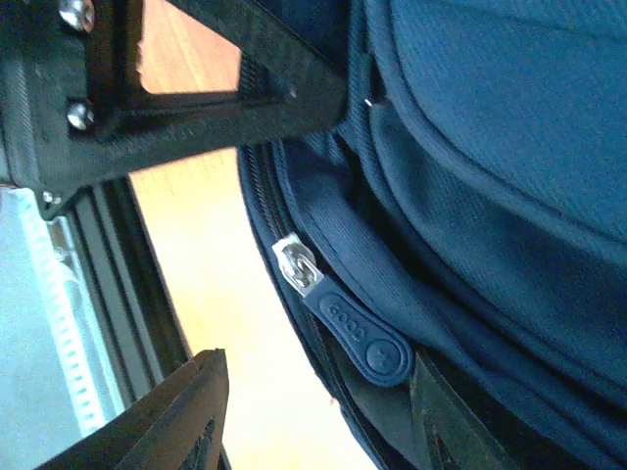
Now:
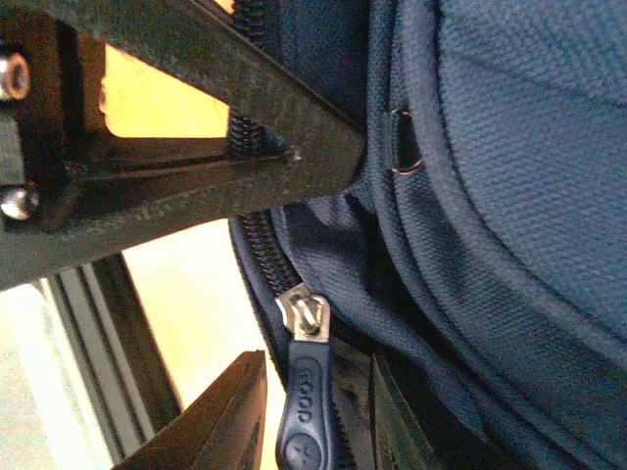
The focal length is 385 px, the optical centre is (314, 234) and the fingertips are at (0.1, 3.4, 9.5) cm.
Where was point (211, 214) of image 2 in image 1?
[223, 142]
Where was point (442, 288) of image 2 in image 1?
[409, 204]
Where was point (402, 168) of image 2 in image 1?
[374, 101]
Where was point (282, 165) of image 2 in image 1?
[280, 102]
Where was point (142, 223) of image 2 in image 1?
[170, 144]
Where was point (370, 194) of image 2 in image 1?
[353, 132]
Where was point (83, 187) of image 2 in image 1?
[125, 117]
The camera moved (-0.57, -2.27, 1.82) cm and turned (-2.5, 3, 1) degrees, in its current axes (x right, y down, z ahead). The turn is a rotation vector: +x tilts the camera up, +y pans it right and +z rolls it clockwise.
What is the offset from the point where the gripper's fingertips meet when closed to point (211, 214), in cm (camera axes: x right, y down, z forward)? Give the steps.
Same point in image 1: (223, 142)
Lens distortion: small
With the camera's turn undone = (223, 142) rotated by (2.5, -3, -1) degrees = (198, 124)
Disparity in y = 124 - 214 = -90 px
Pixels from centre = 124 - 234 = -110 px
Depth = (focal length * move down - pixels from centre * move ahead) / disparity = (385 * (-2.27) - (-110) * 1.82) / (-90) = (-873.95 - (-200.2)) / (-90) = -673.75 / (-90) = 7.5 cm
Right of the camera = (x - centre x) * depth / focal length = (211 - 314) * 7.5 / 385 = -2.0 cm
Down from the camera = (y - centre y) * depth / focal length = (214 - 234) * 7.5 / 385 = -0.4 cm
From the fingertips = (right, down, depth) - fingertips = (-2.0, -0.4, 7.5) - (0.1, 3.4, 9.5) = (-2.1, -3.8, -2.0) cm
Between the fingers? no
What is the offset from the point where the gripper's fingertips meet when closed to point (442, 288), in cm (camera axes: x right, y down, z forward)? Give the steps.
Same point in image 1: (409, 204)
Lens distortion: small
With the camera's turn undone = (409, 204) rotated by (2.5, -3, -1) degrees = (388, 186)
Disparity in y = 186 - 288 = -102 px
Pixels from centre = 186 - 234 = -48 px
Depth = (focal length * move down - pixels from centre * move ahead) / disparity = (385 * (-2.27) - (-48) * 1.82) / (-102) = (-873.95 - (-87.36)) / (-102) = -786.59 / (-102) = 7.7 cm
Right of the camera = (x - centre x) * depth / focal length = (442 - 314) * 7.7 / 385 = 2.6 cm
Down from the camera = (y - centre y) * depth / focal length = (288 - 234) * 7.7 / 385 = 1.1 cm
From the fingertips = (right, down, depth) - fingertips = (2.6, 1.1, 7.7) - (0.1, 3.4, 9.5) = (2.5, -2.3, -1.8) cm
Between the fingers? no
